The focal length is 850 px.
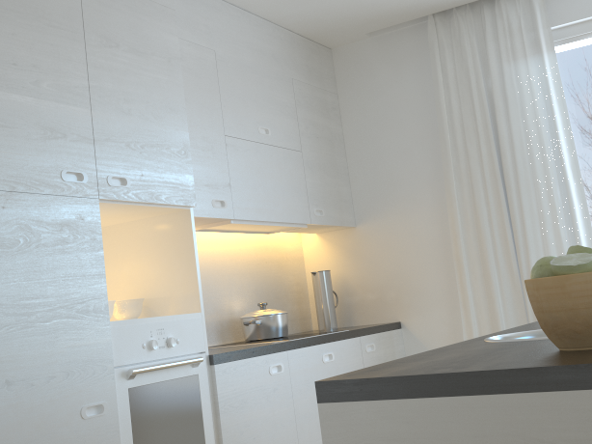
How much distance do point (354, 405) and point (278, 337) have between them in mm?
2982

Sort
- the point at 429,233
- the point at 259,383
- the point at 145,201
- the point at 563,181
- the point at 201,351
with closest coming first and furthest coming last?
the point at 145,201, the point at 201,351, the point at 259,383, the point at 563,181, the point at 429,233

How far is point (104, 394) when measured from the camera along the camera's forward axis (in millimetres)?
2842

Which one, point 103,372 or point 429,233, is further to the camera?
point 429,233

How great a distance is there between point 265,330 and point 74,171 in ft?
6.24

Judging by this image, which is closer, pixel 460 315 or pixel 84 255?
pixel 84 255

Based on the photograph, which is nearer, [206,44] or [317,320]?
[206,44]

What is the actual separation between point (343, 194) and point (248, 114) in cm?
109

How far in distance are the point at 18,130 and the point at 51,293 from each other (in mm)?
533

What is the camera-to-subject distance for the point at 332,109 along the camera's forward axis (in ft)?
17.5

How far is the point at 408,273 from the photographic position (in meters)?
5.18

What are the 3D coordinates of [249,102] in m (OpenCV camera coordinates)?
(-0.24, -0.62, 4.42)

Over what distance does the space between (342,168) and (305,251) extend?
601 mm

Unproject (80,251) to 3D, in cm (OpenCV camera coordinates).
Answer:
(-73, 10, 284)

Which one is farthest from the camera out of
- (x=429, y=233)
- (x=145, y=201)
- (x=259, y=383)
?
(x=429, y=233)

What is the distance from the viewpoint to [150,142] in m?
3.28

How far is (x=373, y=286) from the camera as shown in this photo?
528 cm

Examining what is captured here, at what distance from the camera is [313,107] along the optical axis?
5.09 meters

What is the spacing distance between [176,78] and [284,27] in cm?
157

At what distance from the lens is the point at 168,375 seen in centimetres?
319

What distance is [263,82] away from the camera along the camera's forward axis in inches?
181

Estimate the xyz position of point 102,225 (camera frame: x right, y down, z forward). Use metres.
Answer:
(-0.84, 0.02, 3.65)

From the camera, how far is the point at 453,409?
149 centimetres
